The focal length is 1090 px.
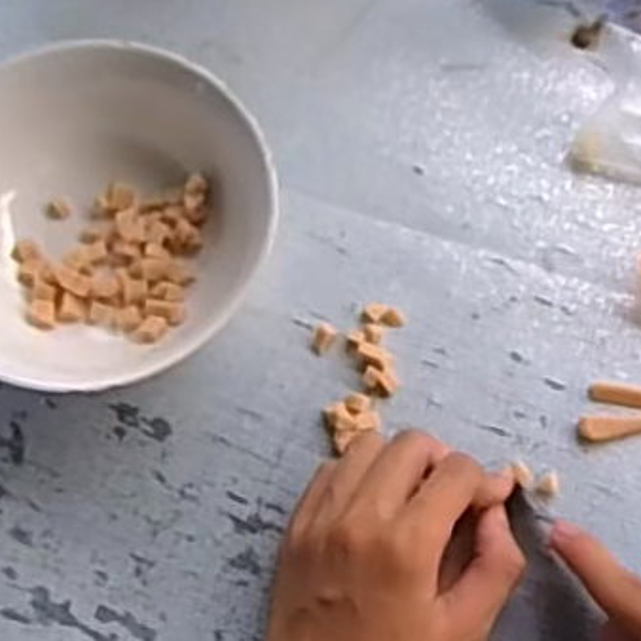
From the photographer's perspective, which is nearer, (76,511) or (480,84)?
(76,511)

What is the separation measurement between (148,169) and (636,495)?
264mm

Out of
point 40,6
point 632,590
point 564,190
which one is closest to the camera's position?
point 632,590

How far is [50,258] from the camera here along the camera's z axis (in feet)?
1.655

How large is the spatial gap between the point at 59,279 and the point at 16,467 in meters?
0.085

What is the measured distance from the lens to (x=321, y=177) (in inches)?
20.62

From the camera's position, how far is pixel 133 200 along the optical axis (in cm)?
51.3

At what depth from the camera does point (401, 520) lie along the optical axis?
1.338 feet

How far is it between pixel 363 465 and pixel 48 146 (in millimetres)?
198

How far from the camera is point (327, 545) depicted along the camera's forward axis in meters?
0.418

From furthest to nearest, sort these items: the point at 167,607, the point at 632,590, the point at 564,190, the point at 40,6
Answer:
the point at 40,6 → the point at 564,190 → the point at 167,607 → the point at 632,590

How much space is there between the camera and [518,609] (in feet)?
1.453

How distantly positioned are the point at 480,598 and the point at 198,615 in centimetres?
12.3

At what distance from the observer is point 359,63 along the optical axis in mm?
543

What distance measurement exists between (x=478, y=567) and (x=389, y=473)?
52mm

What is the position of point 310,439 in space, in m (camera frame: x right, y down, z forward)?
(-0.005, 0.052, 0.482)

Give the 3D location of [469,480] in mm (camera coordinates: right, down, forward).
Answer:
(58, 63, 420)

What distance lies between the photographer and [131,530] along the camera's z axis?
475 mm

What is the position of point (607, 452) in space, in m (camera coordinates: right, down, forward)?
(0.125, 0.057, 0.464)

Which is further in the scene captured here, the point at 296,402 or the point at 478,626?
the point at 296,402

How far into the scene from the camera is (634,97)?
1.666 ft

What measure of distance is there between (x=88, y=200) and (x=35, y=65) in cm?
7.0

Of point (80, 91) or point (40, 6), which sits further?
point (40, 6)
